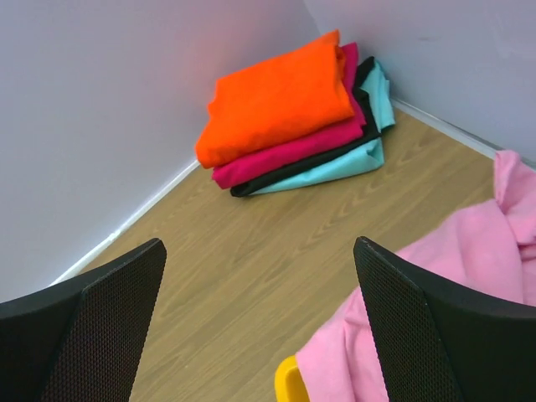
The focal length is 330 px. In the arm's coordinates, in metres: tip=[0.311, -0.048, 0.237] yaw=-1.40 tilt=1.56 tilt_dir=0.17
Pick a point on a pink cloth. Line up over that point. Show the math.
Pink cloth: pixel (482, 249)
Where the gripper would land: (363, 336)
Gap right in the picture ≈ 0.099 m
Gap up in the picture ≈ 0.043 m
Picture right, in the arm's axes = (cos(yaw), sin(yaw)) = (cos(-1.40), sin(-1.40)) = (0.170, -0.985)
Picture up, in the arm's axes = (-sin(yaw), cos(yaw)) = (0.985, 0.170)
Move = gap right * picture right + gap up * picture up = 0.099 * (0.170, -0.985) + 0.043 * (0.985, 0.170) = (0.059, -0.090) m
Goal = tip + move = (0.311, -0.048) + (0.059, -0.090) = (0.370, -0.138) m
Distance to move = sqrt(0.059^2 + (-0.090)^2) = 0.108 m
Lined up before the move (within 0.02 m)? 0.108 >= 0.02, so no
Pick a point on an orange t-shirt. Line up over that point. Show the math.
Orange t-shirt: pixel (274, 102)
Where the gripper would land: (363, 336)
Gap right in the picture ≈ -0.050 m
Gap up in the picture ≈ 0.299 m
Picture right, in the arm's axes = (cos(yaw), sin(yaw)) = (cos(-1.40), sin(-1.40)) = (0.170, -0.985)
Picture up, in the arm's axes = (-sin(yaw), cos(yaw)) = (0.985, 0.170)
Move = gap right * picture right + gap up * picture up = -0.050 * (0.170, -0.985) + 0.299 * (0.985, 0.170) = (0.286, 0.100) m
Goal = tip + move = (0.311, -0.048) + (0.286, 0.100) = (0.597, 0.052) m
Distance to move = sqrt(0.286^2 + 0.100^2) = 0.303 m
Lined up before the move (within 0.02 m)? 0.303 >= 0.02, so no
